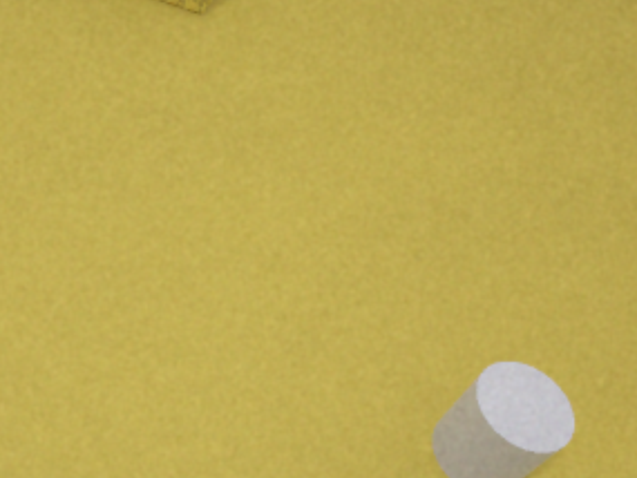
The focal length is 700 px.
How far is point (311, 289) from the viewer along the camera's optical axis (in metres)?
0.23

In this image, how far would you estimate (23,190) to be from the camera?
222 mm

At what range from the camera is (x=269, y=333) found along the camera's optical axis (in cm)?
21.2

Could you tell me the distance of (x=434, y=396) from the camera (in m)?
0.21

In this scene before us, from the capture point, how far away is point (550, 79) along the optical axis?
0.36 metres

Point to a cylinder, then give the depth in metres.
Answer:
[501,427], 0.178 metres

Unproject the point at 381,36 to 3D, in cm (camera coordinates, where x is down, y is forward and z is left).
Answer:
(-9.2, 34.8, -2.8)

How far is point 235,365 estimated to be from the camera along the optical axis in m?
0.20

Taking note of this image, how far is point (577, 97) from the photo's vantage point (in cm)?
35.9

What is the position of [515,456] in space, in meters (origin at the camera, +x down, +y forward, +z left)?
(0.056, 0.179, -0.049)

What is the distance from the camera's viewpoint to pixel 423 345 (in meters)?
0.23
